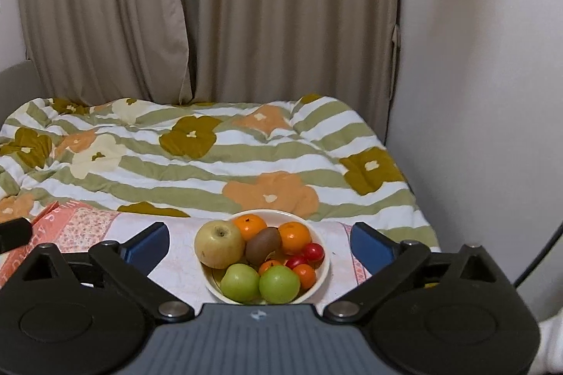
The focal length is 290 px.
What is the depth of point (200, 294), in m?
0.389
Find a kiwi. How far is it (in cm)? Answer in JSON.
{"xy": [263, 245], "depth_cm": 40.0}
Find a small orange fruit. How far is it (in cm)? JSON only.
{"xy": [305, 274], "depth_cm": 37.0}
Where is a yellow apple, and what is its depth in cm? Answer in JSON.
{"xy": [219, 243], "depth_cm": 37.7}
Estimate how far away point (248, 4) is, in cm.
124.4
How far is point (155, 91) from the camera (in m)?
1.405
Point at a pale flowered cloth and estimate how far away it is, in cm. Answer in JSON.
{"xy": [179, 266], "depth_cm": 43.3}
